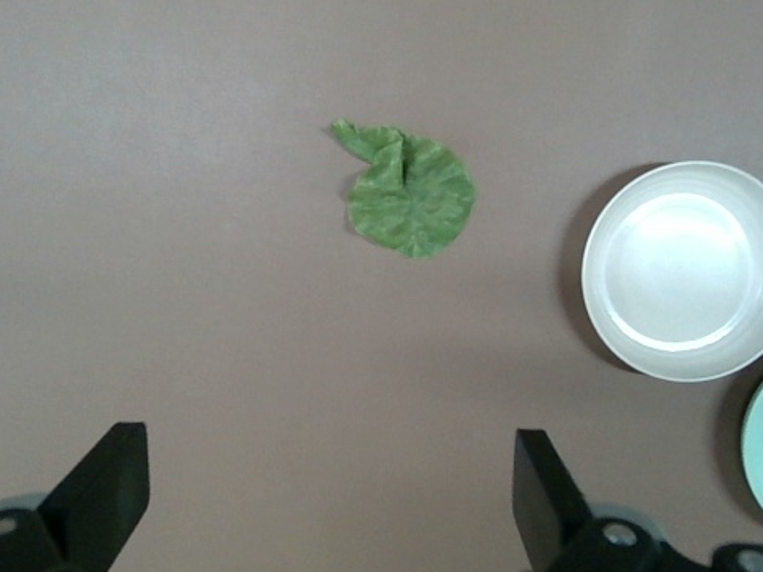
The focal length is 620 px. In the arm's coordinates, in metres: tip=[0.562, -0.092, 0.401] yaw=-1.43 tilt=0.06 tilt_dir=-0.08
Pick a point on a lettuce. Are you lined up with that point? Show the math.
Lettuce: pixel (410, 196)
Spot straight below the gripper: (355, 278)
Error right in the picture ≈ 0.051 m
Error up in the picture ≈ 0.073 m
Picture right, in the arm's axes = (cos(yaw), sin(yaw)) = (cos(-1.43), sin(-1.43)) = (0.140, -0.990)
Picture up, in the arm's axes = (-sin(yaw), cos(yaw)) = (0.990, 0.140)
Move = error right * picture right + error up * picture up = 0.051 * (0.140, -0.990) + 0.073 * (0.990, 0.140) = (0.079, -0.040) m
Goal = tip + move = (0.562, -0.092) + (0.079, -0.040) = (0.641, -0.132) m
Length of the move = sqrt(0.079^2 + (-0.040)^2) = 0.089 m
Lined up (within 0.02 m)? 0.089 >= 0.02, so no
